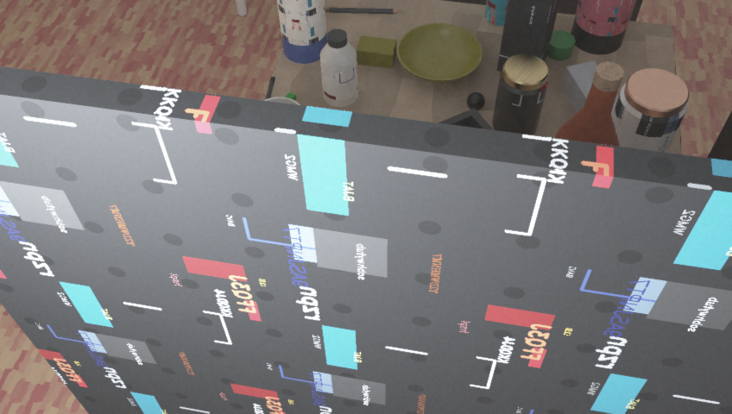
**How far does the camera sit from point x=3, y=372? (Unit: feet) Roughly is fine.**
5 ft

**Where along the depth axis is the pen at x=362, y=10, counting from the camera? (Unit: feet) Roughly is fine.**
4 ft

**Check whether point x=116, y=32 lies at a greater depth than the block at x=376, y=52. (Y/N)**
Y

